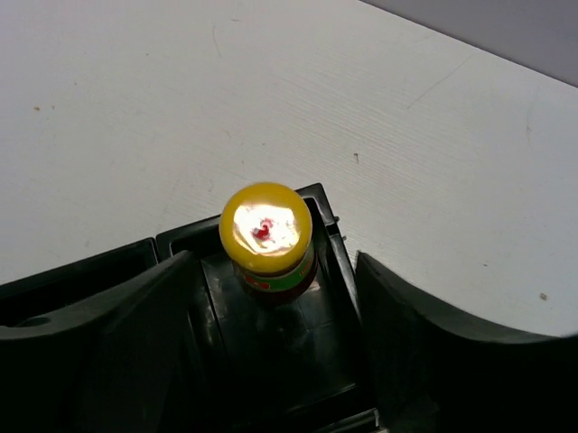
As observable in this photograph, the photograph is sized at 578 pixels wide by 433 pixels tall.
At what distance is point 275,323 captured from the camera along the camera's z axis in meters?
0.300

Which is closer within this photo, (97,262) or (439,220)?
(97,262)

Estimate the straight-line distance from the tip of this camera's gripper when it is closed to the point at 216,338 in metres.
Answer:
0.176

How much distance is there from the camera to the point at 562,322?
0.991 ft

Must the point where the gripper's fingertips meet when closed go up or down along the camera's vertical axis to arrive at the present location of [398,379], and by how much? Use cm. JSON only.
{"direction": "down", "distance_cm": 2.5}

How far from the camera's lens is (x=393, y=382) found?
98 millimetres

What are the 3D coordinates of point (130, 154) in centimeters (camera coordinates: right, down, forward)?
(-15.1, -6.4, 33.6)

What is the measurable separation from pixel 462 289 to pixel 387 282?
238mm

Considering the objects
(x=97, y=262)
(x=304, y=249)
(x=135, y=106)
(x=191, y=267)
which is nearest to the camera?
(x=304, y=249)

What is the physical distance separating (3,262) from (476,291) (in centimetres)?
42.0

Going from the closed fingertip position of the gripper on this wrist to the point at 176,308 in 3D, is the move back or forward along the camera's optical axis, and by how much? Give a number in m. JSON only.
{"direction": "back", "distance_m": 0.022}

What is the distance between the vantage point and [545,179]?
332mm

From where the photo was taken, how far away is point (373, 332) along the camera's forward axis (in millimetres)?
121

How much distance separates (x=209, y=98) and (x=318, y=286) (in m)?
0.210

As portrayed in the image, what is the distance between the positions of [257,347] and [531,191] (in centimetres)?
28.9

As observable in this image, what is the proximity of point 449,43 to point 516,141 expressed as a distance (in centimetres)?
12.3

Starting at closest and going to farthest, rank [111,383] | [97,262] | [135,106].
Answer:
1. [111,383]
2. [97,262]
3. [135,106]

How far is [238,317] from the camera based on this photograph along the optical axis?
0.301 meters

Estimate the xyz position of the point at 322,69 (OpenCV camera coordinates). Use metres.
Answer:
(0.034, -0.154, 0.357)

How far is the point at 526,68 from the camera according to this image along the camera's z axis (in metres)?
0.359

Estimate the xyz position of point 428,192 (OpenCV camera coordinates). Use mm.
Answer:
(130, -27, 328)

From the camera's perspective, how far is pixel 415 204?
12.82 inches

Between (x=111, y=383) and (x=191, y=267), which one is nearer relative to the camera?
(x=111, y=383)

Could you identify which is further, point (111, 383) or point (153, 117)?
point (153, 117)

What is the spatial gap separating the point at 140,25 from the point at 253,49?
0.405 ft

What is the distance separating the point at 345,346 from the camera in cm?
29.4

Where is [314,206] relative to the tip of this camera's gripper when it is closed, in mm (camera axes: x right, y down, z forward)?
(24, -27, 94)
